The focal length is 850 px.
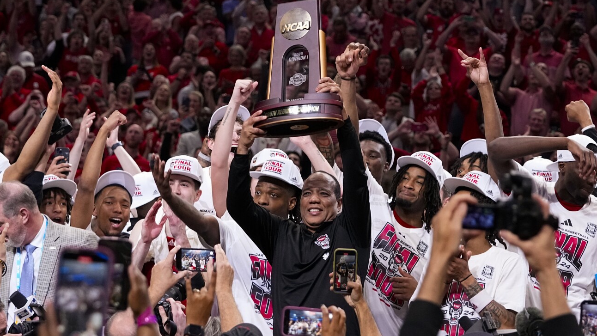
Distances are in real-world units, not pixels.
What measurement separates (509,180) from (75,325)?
4.15 feet

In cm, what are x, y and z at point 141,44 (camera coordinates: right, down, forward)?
(-230, -180, 1243)

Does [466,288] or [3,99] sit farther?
[3,99]

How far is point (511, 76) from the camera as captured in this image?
10032 mm

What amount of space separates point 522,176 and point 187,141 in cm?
682

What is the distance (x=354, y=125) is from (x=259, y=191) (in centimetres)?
111

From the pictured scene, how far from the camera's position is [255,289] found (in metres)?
5.27

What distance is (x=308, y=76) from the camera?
15.1ft

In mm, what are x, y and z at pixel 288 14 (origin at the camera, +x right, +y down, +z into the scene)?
(-55, -858, 4736)

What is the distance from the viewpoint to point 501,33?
37.4ft

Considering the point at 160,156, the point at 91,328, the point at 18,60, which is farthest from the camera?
the point at 18,60

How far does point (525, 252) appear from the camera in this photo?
2.47 metres

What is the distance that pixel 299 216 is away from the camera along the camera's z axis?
587cm

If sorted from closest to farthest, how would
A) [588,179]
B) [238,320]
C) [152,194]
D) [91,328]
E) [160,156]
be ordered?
[91,328]
[238,320]
[588,179]
[152,194]
[160,156]

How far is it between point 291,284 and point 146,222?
0.92m

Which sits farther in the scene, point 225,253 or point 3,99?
point 3,99

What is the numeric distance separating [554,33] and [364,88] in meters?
2.83

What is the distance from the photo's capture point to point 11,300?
4.54m

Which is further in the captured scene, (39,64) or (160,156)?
(39,64)

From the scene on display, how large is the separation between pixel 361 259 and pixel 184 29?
8639 mm

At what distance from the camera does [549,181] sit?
6.31 metres

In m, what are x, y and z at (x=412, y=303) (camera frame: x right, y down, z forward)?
(0.35, 0.42, 2.63)

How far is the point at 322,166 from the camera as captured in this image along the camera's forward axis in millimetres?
5702
